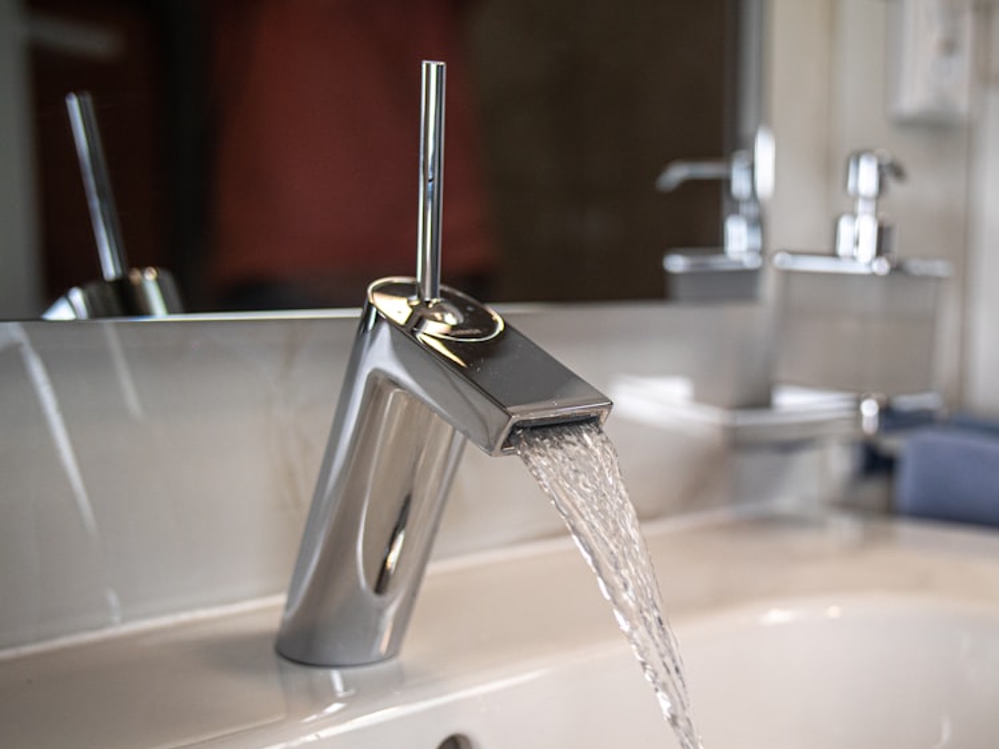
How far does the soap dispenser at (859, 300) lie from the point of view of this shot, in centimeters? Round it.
123 centimeters

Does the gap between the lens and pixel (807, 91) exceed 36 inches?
yes

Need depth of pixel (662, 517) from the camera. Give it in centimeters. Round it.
127 centimeters

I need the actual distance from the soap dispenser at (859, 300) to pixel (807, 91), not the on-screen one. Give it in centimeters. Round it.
17 centimeters

